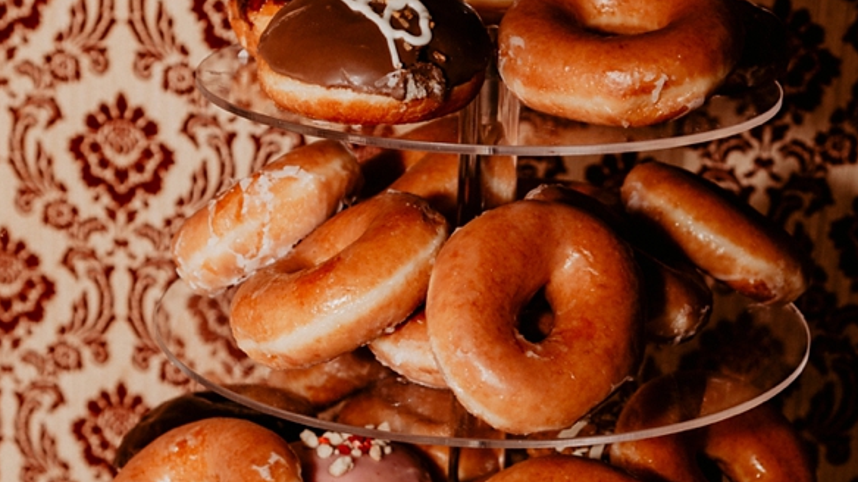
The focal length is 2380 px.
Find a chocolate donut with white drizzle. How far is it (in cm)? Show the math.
Location: (373, 52)
Opposite edges: (254, 55), (489, 47)
Apparent size = √((489 − 254)² + (55 − 47)²) = 235 px
True size ≈ 8.2 cm
Distance from the camera = focal length × true size / apparent size = 2380 × 8.2 / 235 = 83.0 cm
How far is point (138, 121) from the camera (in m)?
1.268
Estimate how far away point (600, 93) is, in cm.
81.5
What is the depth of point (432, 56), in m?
0.829
